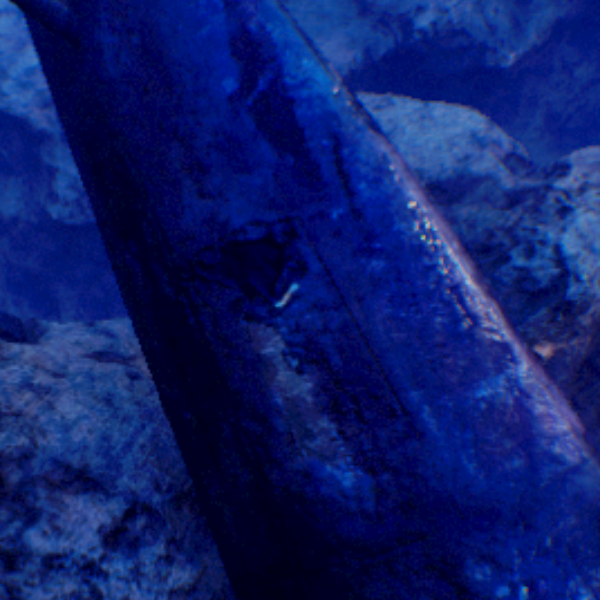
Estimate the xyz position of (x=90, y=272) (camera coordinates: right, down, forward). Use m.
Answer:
(-1.86, -0.24, 6.17)

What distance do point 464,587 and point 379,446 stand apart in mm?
532

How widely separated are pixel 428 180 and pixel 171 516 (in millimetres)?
2472

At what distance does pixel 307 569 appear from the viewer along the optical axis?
2.56 m

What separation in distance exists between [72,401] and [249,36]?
5.75ft

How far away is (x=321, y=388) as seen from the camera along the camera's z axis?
2621 mm

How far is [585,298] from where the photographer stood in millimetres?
3446

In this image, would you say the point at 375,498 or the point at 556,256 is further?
the point at 556,256

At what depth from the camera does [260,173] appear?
2830 millimetres

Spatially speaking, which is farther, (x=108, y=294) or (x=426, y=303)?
(x=108, y=294)

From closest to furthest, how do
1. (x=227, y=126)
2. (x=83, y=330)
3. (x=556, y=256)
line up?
(x=227, y=126) < (x=556, y=256) < (x=83, y=330)

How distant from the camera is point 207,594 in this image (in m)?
3.01

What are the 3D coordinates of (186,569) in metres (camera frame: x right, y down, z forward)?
(-0.49, 1.17, 2.96)

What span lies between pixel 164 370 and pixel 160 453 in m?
0.47

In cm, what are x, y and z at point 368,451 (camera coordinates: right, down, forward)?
(22, 54, 255)

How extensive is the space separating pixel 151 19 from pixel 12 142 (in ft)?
10.6

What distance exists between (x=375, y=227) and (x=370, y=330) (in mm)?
389

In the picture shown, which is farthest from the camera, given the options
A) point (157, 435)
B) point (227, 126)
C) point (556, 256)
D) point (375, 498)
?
point (556, 256)

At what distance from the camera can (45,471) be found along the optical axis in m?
2.88

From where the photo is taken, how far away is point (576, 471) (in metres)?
2.60

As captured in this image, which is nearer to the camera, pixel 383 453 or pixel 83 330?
pixel 383 453

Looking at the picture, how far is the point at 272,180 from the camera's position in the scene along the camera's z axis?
2.81 metres

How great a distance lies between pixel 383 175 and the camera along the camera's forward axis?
2.88m
